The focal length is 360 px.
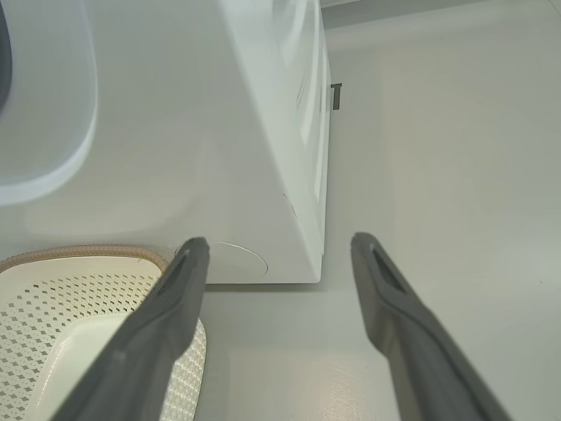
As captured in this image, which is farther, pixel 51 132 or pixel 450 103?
pixel 450 103

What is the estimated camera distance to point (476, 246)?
0.440 metres

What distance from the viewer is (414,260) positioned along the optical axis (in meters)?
0.449

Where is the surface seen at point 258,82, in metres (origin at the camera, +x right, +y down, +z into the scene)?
(-0.014, -0.083, 0.227)

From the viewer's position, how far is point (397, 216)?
49.4cm

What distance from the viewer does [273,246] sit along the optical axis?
0.372 metres

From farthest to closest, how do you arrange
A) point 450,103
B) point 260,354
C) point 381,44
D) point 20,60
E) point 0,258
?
point 381,44
point 450,103
point 0,258
point 260,354
point 20,60

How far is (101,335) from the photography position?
52.2 cm

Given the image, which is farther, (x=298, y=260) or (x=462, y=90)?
(x=462, y=90)

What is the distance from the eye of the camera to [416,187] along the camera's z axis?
51.4 centimetres

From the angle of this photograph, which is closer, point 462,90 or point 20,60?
point 20,60

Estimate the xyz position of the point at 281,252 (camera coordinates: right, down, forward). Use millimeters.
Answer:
(1, 44, 378)

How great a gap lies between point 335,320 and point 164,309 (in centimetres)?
37.9

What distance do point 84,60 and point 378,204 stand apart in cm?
40.5

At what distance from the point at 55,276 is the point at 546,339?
22.80 inches

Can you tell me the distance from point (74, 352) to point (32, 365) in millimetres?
54

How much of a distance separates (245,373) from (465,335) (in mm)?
250

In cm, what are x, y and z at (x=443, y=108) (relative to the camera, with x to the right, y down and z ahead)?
(27.1, -17.0, 58.7)

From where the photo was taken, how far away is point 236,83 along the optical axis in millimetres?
210

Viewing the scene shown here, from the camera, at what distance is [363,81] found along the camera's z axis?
68.3cm

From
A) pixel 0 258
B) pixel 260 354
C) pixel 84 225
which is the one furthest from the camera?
pixel 0 258

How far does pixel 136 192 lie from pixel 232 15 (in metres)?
0.190

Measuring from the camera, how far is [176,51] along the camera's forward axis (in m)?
0.197
